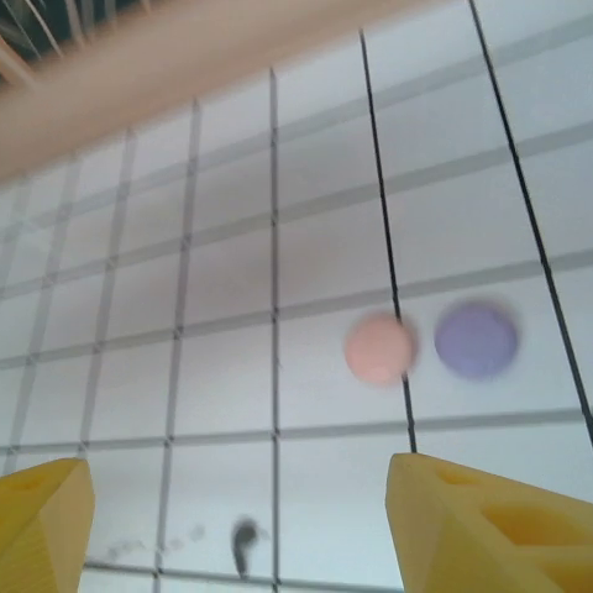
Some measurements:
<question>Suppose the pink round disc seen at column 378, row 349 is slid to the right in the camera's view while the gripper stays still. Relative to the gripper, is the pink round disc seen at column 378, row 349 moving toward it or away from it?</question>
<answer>away from it</answer>
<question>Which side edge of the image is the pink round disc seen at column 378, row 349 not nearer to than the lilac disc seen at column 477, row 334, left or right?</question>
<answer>right</answer>
